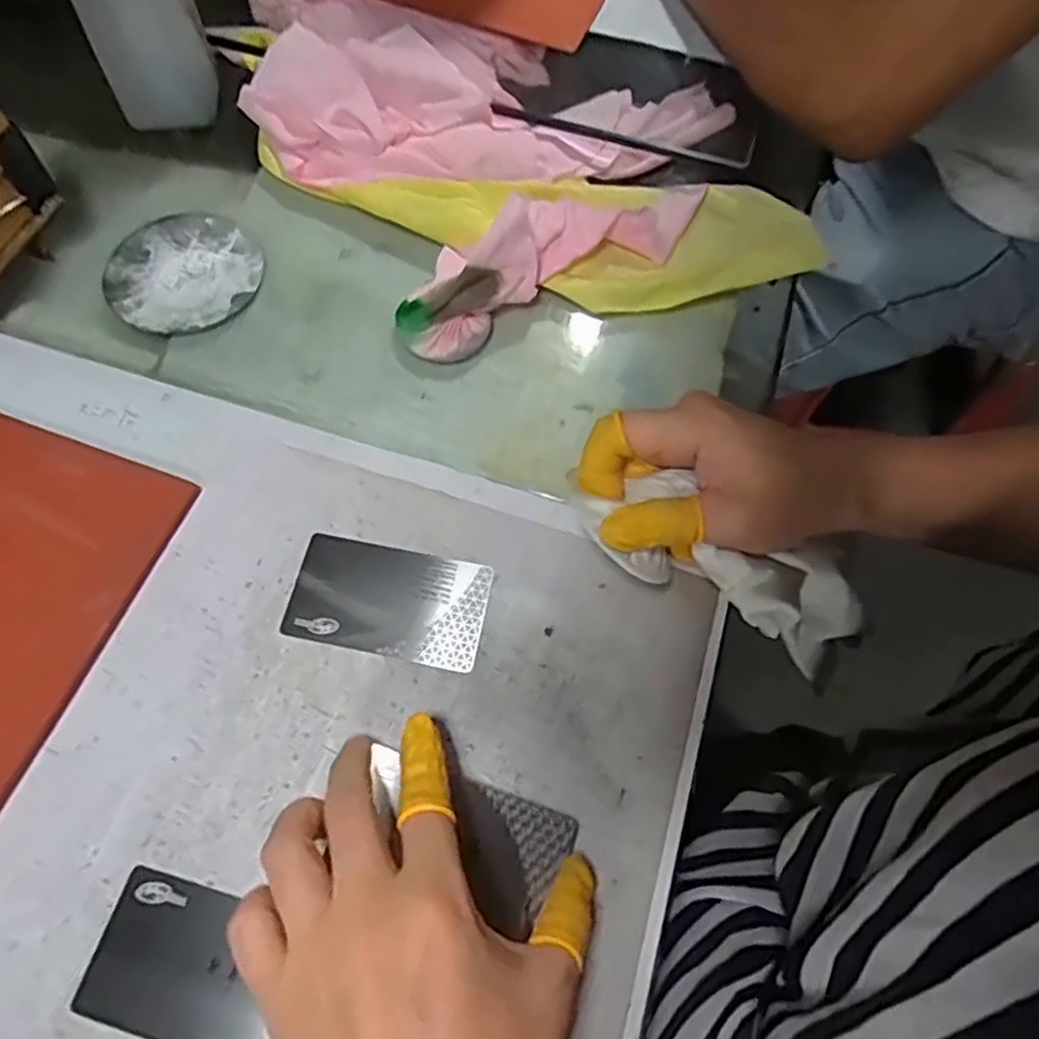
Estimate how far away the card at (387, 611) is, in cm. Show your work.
Endpoints: (296, 581), (484, 622)
Physical size ≈ 8.7 cm
Apparent size = √((484 - 296)² + (622 - 581)²) = 192 px
Focal length ≈ 720 px
Depth = focal length × physical size / apparent size = 720 × 8.7 / 192 = 32.6 cm
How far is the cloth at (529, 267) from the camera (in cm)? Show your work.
Endpoints: (402, 335), (706, 186)
Physical size ≈ 18.5 cm
Apparent size = √((706 - 402)² + (335 - 186)²) = 339 px
Depth = focal length × physical size / apparent size = 720 × 18.5 / 339 = 39.3 cm
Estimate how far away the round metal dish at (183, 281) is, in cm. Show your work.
Endpoints: (102, 273), (264, 273)
Physical size ≈ 9.0 cm
Apparent size = 264 - 102 = 162 px
Depth = focal length × physical size / apparent size = 720 × 9.0 / 162 = 40.0 cm
